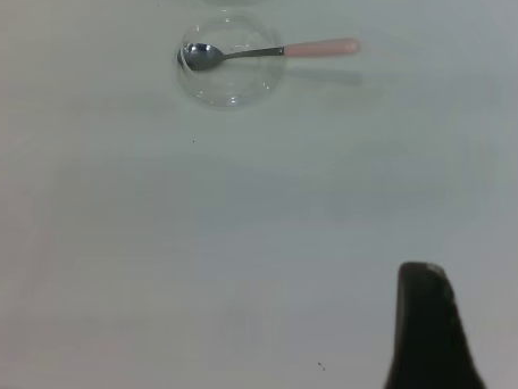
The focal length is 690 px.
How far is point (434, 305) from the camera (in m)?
0.106
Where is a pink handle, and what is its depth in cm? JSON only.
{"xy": [340, 47], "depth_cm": 50.5}
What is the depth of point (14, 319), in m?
0.463
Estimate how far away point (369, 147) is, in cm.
51.8
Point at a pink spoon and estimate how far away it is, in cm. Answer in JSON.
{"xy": [201, 56], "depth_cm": 55.3}
